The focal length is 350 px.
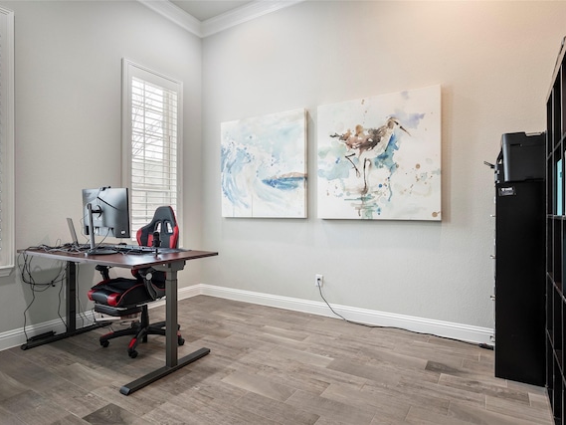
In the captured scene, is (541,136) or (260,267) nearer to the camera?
(541,136)

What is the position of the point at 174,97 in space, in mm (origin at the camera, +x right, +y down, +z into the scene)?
(-1353, -1439, 4334)

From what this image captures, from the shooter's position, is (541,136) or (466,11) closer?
(541,136)

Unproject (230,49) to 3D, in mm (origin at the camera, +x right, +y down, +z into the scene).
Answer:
(-668, -2065, 4408)

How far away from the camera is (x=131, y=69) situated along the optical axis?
150 inches

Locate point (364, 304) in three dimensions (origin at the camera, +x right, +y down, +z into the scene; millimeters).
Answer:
(814, 914, 3491)

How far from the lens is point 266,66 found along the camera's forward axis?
4.12 meters

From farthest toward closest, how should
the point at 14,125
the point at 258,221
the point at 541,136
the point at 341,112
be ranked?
the point at 258,221
the point at 341,112
the point at 14,125
the point at 541,136

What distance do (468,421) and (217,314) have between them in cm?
255

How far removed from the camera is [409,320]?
326 cm

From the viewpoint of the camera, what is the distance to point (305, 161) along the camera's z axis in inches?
149

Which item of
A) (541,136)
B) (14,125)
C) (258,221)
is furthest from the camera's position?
(258,221)

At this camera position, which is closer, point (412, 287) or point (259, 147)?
point (412, 287)

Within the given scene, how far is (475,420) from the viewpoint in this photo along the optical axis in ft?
6.23

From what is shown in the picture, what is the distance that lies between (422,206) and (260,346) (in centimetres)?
188

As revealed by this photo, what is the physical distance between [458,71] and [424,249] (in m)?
1.59

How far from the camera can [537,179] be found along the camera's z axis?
225cm

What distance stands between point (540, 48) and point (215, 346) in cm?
353

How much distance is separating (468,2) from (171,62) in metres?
3.23

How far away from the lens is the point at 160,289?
282 cm

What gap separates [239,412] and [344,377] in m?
0.78

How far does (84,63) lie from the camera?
3.39 metres

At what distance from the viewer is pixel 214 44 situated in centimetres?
456
